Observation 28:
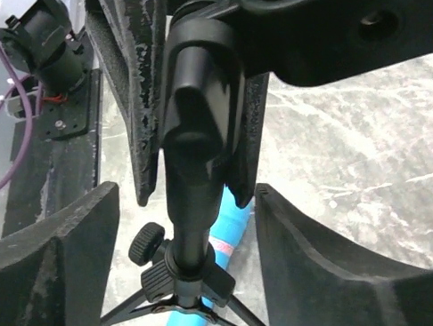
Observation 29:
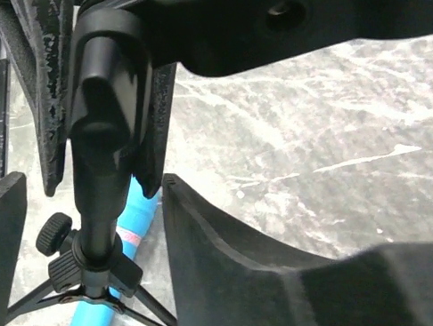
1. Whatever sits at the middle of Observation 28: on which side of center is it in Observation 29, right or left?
left
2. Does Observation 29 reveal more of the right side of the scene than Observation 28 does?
yes
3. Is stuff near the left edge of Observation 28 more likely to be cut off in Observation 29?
yes
